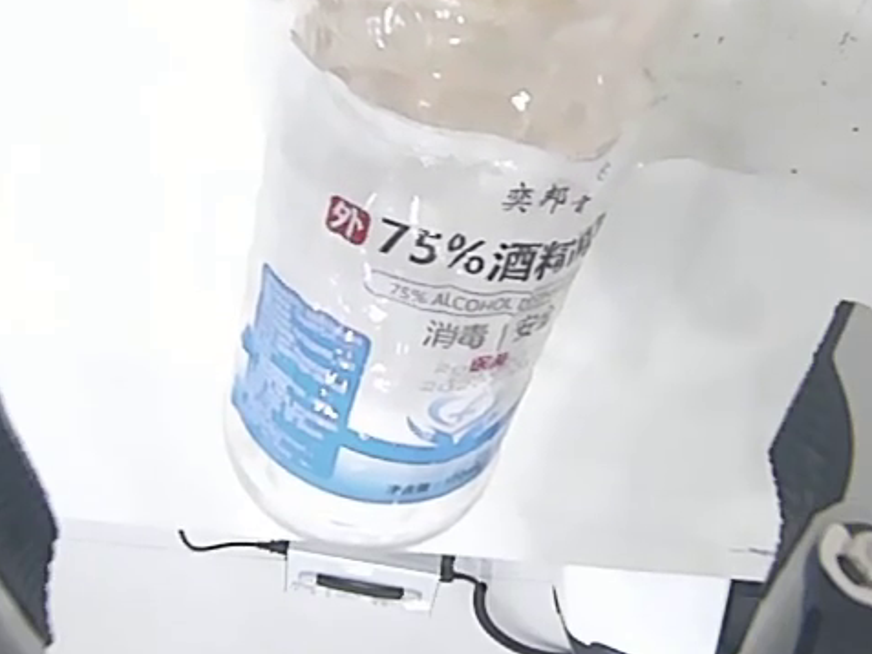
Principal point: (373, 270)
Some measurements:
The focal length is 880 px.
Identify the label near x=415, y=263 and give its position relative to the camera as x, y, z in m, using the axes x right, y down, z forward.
(0.004, -0.001, 0.141)

